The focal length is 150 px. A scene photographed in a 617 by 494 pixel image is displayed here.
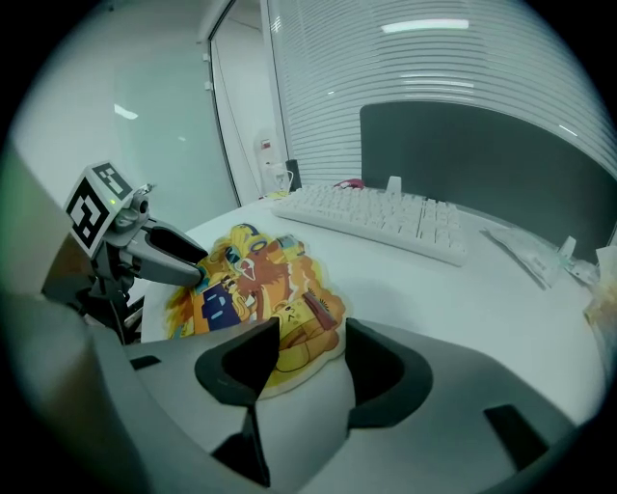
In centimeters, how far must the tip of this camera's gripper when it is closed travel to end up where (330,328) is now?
2.6

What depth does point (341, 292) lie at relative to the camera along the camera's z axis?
140mm

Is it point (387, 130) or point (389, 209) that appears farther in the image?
point (387, 130)

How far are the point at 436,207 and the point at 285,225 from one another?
28.4cm

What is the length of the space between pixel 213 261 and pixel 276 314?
0.452ft

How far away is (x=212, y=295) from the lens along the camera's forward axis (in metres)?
0.149

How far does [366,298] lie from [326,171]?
1.798ft

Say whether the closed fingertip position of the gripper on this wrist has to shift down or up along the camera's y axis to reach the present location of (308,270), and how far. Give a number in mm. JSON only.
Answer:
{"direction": "up", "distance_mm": 26}

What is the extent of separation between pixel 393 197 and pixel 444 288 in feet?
0.622

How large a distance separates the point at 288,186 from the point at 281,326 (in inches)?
20.32

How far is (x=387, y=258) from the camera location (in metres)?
0.173

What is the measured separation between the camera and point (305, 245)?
21.8cm

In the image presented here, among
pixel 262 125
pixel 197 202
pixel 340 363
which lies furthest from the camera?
pixel 262 125

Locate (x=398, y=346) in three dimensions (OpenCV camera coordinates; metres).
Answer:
(0.041, 0.046, 0.054)

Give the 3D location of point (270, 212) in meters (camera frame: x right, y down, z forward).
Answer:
(-0.108, -0.093, 0.375)

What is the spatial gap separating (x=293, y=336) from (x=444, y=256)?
195mm

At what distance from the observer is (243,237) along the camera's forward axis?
22.8 cm

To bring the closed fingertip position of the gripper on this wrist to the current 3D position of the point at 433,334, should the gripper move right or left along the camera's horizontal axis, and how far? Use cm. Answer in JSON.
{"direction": "right", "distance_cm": 10.6}

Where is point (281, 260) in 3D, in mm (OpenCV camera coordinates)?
(-40, 18, 191)

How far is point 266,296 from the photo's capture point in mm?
144

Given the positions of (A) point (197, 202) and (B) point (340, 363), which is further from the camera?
(A) point (197, 202)

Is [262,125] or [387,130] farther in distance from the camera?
[262,125]

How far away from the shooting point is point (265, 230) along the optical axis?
28.3cm

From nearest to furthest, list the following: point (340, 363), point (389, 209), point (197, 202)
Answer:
point (340, 363), point (389, 209), point (197, 202)

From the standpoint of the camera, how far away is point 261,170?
1.720 m

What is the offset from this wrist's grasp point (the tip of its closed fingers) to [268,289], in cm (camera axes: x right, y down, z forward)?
(-3.9, -0.7, 4.5)

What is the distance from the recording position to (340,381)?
7.7 centimetres
